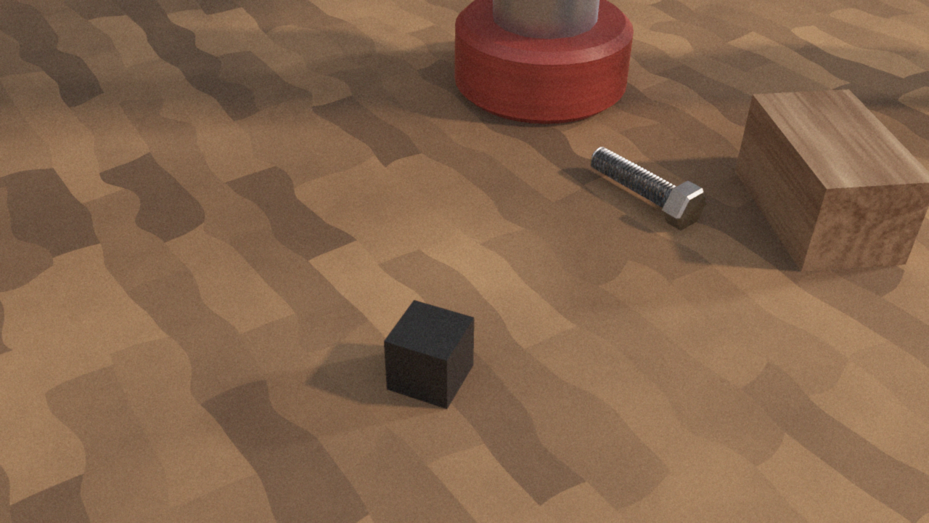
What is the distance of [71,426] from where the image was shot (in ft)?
0.870

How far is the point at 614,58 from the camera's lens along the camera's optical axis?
39.7cm

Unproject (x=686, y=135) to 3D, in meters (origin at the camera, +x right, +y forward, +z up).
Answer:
(0.099, 0.401, 0.056)

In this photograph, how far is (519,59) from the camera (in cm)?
38.8

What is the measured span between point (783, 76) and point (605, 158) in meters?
0.140

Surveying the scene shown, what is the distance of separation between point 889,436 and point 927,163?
0.168 m

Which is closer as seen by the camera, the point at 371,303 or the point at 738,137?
the point at 371,303

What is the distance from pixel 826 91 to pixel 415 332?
0.664 ft

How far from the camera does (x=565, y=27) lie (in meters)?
0.395

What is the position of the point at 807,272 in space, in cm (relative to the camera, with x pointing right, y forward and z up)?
(12.4, 32.5, -0.4)

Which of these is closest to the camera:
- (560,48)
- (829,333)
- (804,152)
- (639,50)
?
(829,333)

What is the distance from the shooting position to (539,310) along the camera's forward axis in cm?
30.8

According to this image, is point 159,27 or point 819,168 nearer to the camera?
point 819,168

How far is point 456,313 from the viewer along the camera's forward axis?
0.275 m

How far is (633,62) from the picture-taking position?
45.8cm

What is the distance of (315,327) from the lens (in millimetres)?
300

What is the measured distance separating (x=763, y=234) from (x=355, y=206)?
0.158 m
